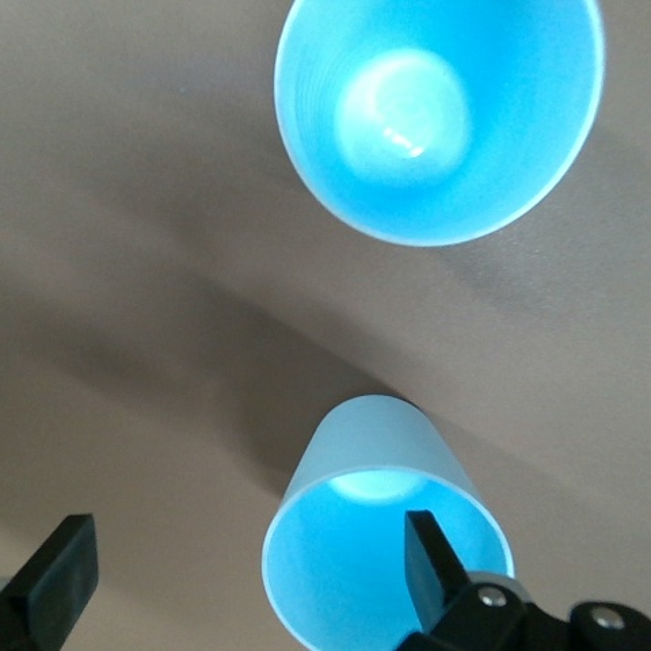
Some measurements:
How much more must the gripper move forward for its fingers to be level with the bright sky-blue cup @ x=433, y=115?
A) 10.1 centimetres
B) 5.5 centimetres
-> B) 5.5 centimetres
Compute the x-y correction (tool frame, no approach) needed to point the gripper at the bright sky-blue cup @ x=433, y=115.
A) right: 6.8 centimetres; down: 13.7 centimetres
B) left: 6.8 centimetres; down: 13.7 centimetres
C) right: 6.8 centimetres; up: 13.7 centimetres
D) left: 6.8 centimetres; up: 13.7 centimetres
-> C) right: 6.8 centimetres; up: 13.7 centimetres
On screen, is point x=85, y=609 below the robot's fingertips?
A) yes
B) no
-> A) yes
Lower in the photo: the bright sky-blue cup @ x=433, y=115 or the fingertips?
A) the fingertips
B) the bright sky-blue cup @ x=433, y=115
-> A) the fingertips
